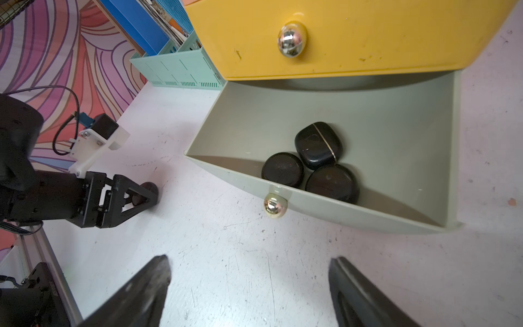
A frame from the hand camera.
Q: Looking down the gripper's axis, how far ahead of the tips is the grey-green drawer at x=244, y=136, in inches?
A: Close to 6.9 inches.
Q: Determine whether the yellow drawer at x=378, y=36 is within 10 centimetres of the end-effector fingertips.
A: no
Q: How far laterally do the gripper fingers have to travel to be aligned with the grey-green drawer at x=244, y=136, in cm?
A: 1.3 centimetres to the left or so.
